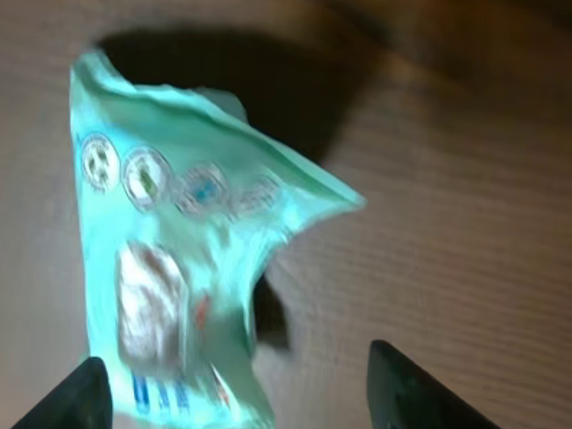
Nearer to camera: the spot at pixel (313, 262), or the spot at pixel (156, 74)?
spot at pixel (156, 74)

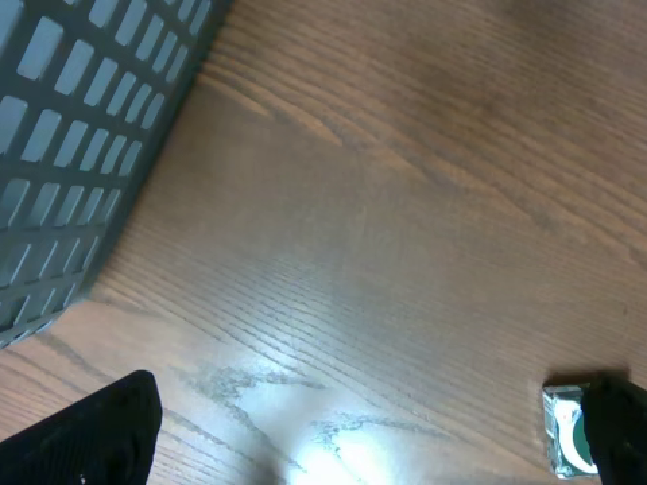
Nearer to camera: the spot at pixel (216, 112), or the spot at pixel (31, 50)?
spot at pixel (31, 50)

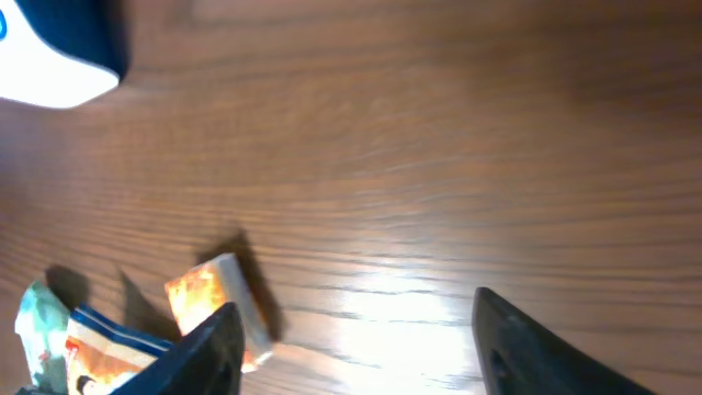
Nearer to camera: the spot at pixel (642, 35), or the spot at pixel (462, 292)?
spot at pixel (642, 35)

